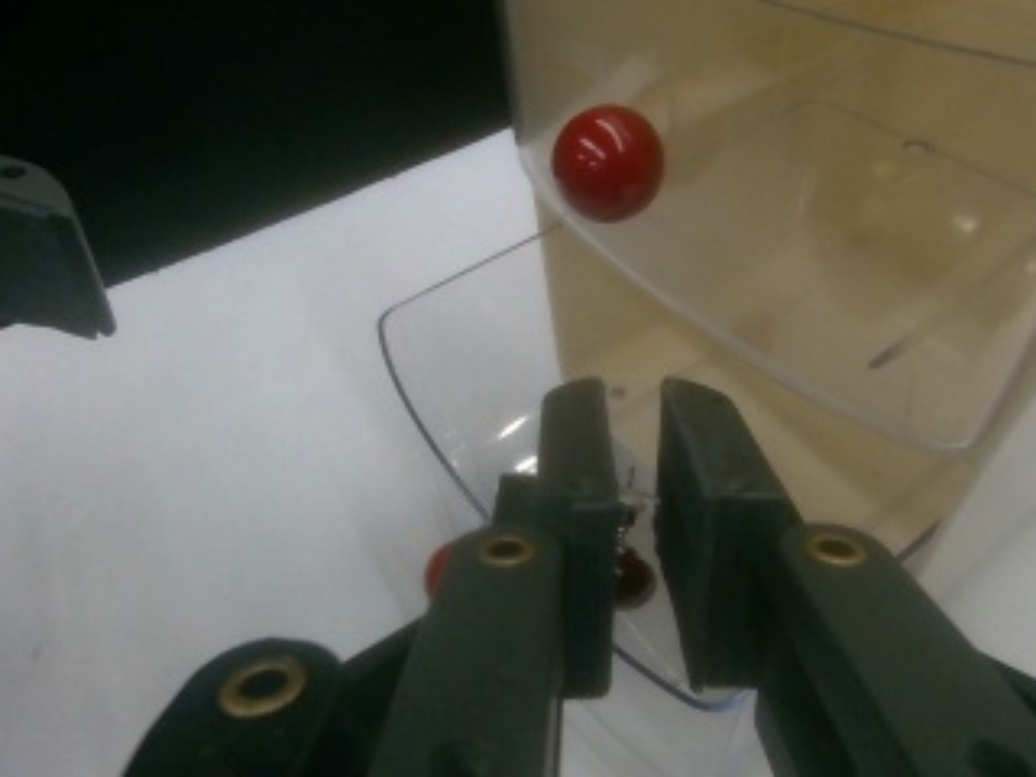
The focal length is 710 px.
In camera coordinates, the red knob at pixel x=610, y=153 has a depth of 103 millimetres.
